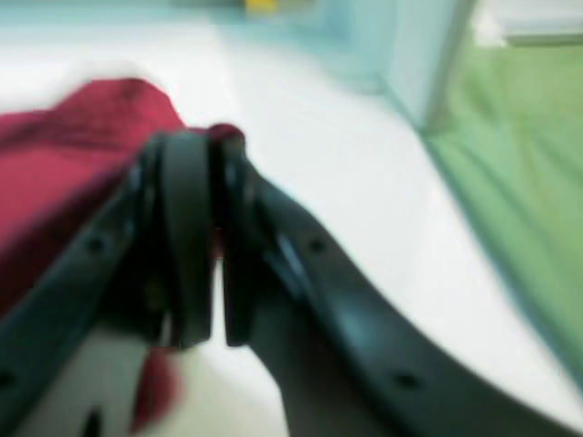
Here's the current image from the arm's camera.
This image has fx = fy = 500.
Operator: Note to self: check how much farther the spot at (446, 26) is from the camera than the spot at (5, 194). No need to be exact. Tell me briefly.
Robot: 12 cm farther.
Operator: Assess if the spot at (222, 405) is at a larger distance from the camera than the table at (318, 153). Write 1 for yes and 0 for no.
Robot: 0
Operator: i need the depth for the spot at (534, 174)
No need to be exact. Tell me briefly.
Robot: Looks like 48 cm.
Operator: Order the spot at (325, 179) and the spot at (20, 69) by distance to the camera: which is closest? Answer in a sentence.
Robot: The spot at (325, 179) is nearer.
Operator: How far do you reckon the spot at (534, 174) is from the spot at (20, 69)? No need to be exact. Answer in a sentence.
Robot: They're about 53 cm apart.
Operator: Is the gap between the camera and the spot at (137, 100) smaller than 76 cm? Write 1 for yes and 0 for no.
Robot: 1
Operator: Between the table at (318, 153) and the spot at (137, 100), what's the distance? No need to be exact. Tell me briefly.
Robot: Best guess: 19 cm.
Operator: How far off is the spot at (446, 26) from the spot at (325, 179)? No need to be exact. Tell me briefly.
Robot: About 19 cm.
